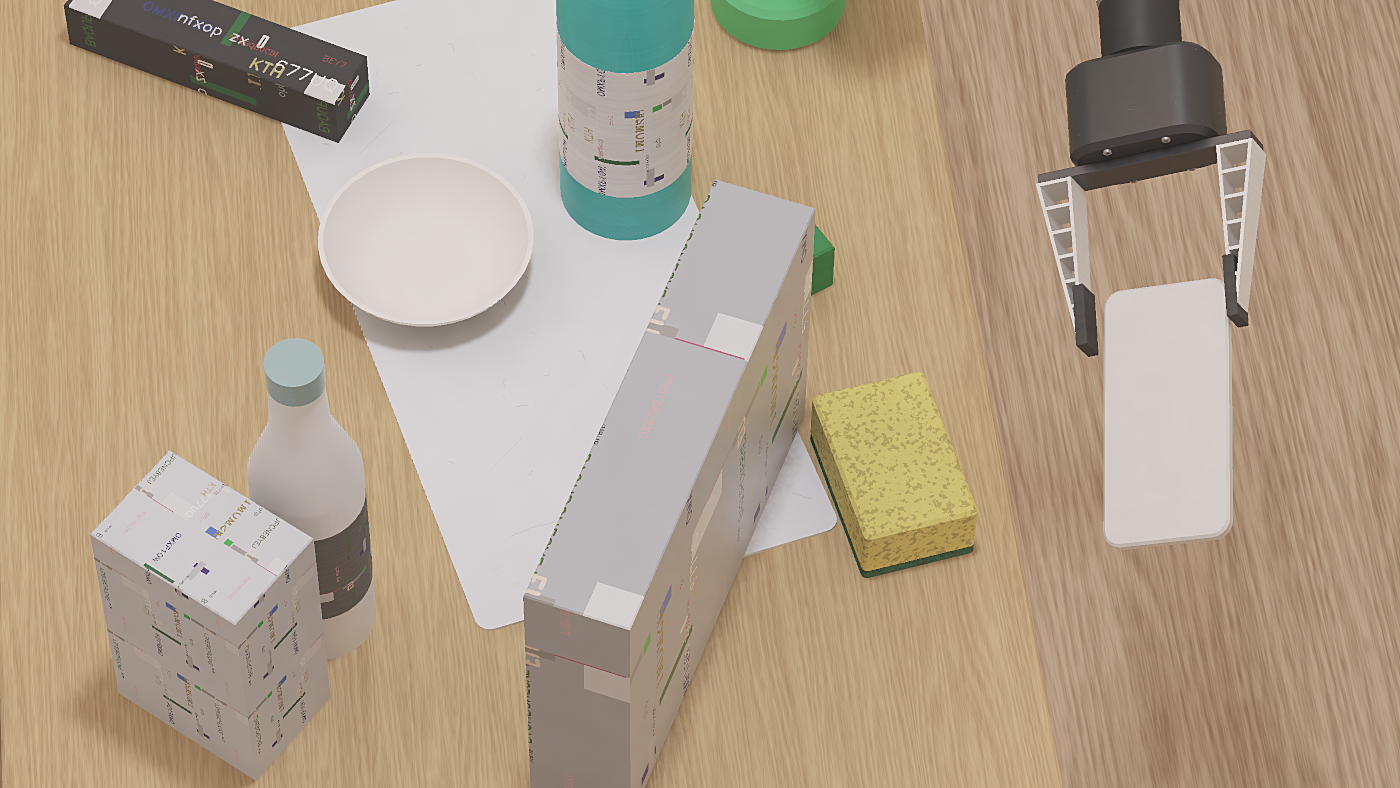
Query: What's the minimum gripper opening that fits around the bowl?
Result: 0.4 feet.
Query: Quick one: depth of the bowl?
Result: 8.3 feet.
